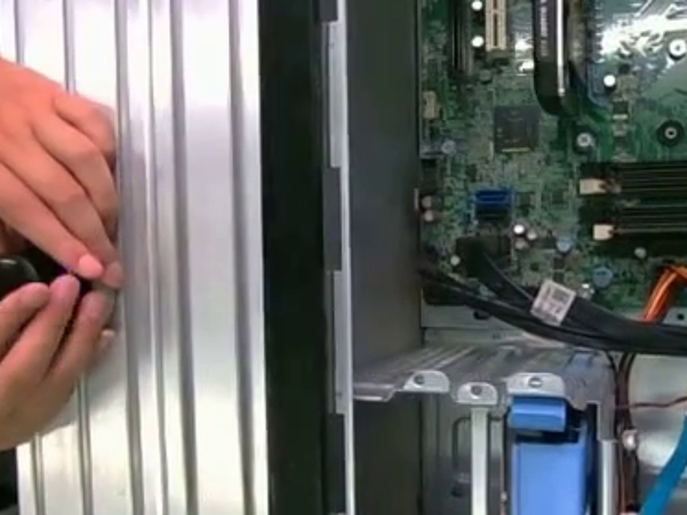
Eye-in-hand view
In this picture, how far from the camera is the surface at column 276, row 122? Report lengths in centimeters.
I'd say 23.1 cm.
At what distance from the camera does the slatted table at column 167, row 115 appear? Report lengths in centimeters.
46.1 cm.
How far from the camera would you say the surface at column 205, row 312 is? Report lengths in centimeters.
That's 44.9 cm.
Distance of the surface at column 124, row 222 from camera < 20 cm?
No.
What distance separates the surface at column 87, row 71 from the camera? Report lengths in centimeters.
Approximately 48.6 cm.
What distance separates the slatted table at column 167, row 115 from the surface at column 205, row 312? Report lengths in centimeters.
approx 12.3 cm
